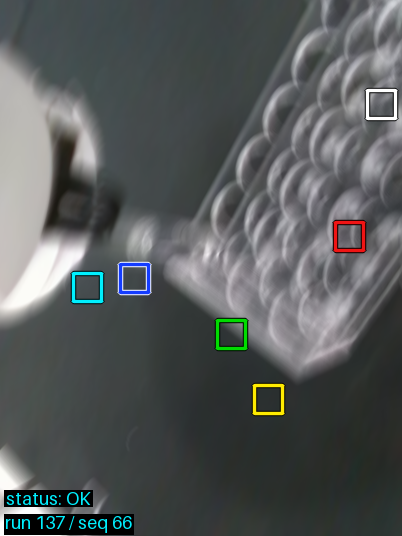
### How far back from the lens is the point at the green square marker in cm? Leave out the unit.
30.9

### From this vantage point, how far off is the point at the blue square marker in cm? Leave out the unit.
34.6

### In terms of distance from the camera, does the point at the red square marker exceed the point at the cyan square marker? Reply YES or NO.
NO

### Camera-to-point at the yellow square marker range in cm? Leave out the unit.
29.8

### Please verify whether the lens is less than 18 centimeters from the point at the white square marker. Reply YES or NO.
NO

